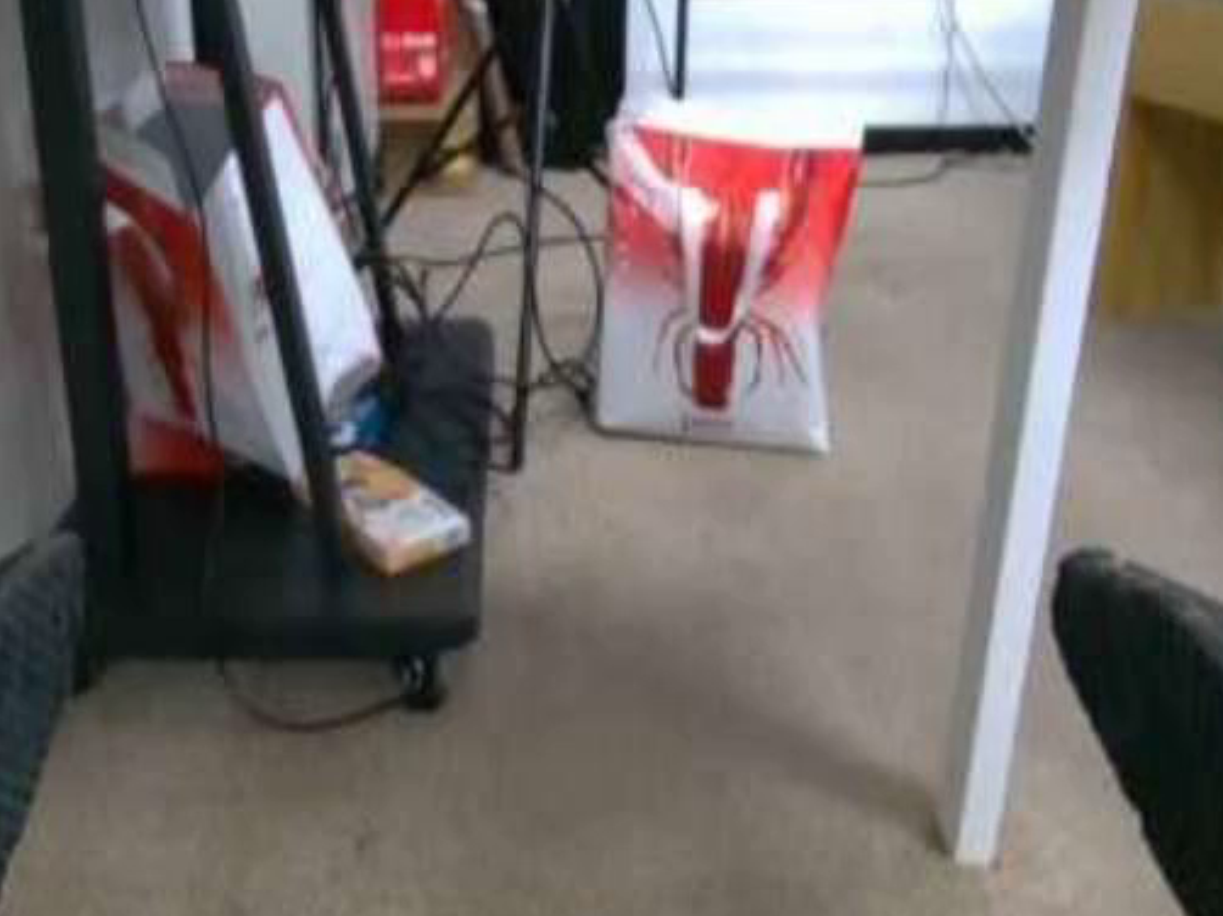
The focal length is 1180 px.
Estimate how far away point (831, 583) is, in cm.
123.3
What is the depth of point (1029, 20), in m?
2.75
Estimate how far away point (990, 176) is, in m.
2.66
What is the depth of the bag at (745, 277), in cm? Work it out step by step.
True span ≈ 25.9 cm
Edge pixels: (610, 262), (826, 286)
Span in pixels = √((826 - 610)² + (286 - 262)²) = 217 px
Distance from the camera = focal length × true span / span in pixels = 1180 × 25.9 / 217 = 140.8 cm
